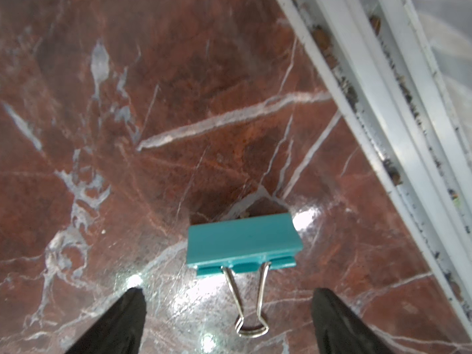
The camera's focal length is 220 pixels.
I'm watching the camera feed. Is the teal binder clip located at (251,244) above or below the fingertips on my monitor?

Above.

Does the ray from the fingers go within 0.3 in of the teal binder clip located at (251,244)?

No.

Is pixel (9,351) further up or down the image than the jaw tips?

Down.

